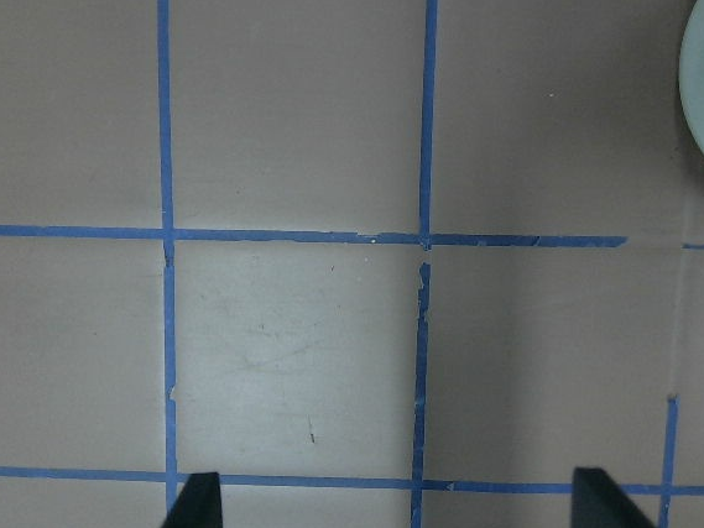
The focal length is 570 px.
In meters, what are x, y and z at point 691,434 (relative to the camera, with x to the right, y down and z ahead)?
(0.324, 0.163, 0.545)

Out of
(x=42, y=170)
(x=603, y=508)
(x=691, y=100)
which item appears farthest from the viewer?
(x=42, y=170)

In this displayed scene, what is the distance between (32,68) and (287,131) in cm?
23.9

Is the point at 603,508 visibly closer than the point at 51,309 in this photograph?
Yes

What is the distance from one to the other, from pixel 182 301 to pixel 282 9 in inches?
11.06

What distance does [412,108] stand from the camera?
0.521 m

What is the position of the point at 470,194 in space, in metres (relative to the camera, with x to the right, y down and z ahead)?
(0.109, -0.063, 0.528)

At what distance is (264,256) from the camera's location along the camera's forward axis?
53.5 cm

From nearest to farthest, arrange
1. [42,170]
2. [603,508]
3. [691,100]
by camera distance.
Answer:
1. [603,508]
2. [691,100]
3. [42,170]

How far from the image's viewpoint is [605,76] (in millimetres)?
516

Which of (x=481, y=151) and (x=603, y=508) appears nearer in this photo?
(x=603, y=508)

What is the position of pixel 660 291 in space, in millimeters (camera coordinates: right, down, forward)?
(285, 25, 533)

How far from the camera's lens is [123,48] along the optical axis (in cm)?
52.0

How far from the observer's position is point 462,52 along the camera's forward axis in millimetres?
516

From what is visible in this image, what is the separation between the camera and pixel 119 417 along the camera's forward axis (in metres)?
0.552

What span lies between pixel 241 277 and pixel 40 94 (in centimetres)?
24.8

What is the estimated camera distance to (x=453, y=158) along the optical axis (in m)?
0.525

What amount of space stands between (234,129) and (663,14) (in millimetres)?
394

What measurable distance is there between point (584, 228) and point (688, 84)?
146 mm

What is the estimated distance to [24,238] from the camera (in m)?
0.537

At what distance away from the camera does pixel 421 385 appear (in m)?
0.544

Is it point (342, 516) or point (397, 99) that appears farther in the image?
point (342, 516)

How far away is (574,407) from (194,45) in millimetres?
486
